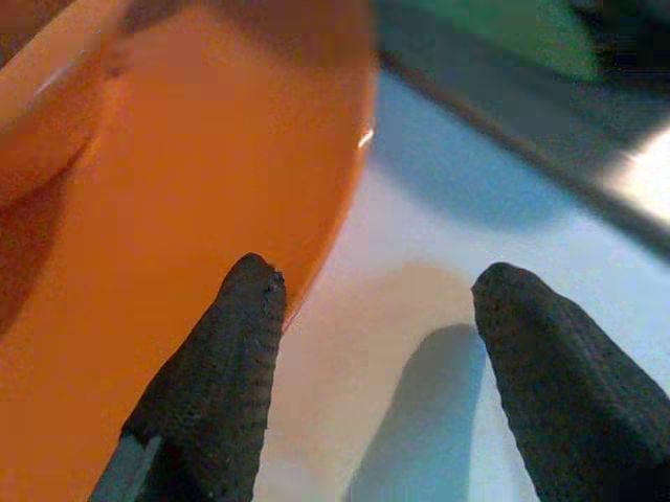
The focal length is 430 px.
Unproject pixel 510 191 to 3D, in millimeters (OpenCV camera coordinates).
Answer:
(53, -19, 131)

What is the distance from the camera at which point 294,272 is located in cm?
10.9

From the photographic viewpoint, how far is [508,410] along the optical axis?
8.4cm

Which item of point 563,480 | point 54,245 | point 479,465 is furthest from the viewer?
point 54,245

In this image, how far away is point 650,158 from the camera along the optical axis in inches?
5.31

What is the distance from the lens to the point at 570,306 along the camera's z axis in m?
0.07

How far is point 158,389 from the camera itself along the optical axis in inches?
2.43

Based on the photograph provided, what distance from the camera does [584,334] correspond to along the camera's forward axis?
6.9 centimetres

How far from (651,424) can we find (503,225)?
78 mm

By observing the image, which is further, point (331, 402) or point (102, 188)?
point (102, 188)

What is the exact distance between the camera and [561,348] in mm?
67

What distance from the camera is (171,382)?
0.06m

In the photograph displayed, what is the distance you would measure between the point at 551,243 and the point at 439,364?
0.05 metres

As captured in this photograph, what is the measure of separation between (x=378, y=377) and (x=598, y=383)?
2.18 inches

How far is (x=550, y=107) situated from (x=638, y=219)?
47mm

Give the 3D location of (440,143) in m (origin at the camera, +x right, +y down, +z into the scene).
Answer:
(0.033, -0.036, 0.138)

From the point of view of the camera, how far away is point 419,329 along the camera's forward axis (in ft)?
0.36

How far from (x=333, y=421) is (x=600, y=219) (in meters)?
0.10

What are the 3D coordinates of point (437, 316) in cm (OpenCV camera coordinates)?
(2.6, 1.7, 11.3)

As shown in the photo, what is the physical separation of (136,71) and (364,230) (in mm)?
95

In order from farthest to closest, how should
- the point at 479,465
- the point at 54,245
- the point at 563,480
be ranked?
the point at 54,245
the point at 479,465
the point at 563,480

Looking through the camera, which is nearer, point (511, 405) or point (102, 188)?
point (511, 405)

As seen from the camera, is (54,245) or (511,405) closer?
(511,405)
